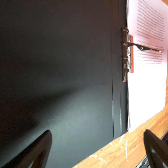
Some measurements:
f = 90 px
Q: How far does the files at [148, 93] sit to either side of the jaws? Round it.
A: 0.15 m to the right
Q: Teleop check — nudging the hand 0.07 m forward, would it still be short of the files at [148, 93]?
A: yep
